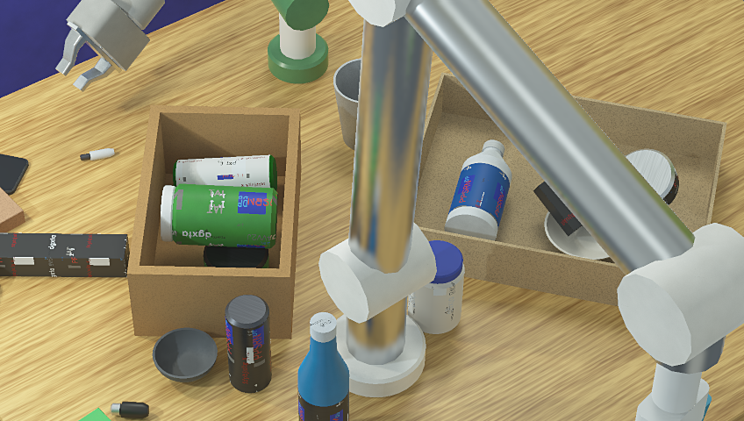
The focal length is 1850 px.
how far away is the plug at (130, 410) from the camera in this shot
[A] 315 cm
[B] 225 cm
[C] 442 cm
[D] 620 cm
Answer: [B] 225 cm
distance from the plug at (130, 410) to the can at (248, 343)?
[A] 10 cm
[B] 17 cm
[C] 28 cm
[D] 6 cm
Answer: [B] 17 cm
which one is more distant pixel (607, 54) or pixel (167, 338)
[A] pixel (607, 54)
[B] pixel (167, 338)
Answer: [A] pixel (607, 54)
